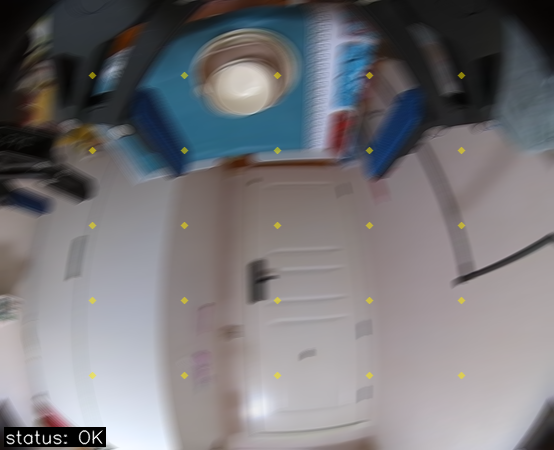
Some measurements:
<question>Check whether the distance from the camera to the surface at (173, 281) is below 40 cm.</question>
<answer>No.</answer>
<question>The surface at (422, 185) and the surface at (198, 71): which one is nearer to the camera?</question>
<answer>The surface at (198, 71) is closer to the camera.</answer>
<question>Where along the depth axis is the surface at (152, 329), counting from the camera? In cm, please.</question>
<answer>55.0 cm, roughly.</answer>
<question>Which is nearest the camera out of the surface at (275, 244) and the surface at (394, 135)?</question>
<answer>The surface at (394, 135) is nearer the lens.</answer>
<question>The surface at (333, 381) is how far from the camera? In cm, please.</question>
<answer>Estimated at 102.9 cm.</answer>
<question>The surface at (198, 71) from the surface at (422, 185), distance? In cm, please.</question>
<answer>Straight line: 90.0 cm.</answer>
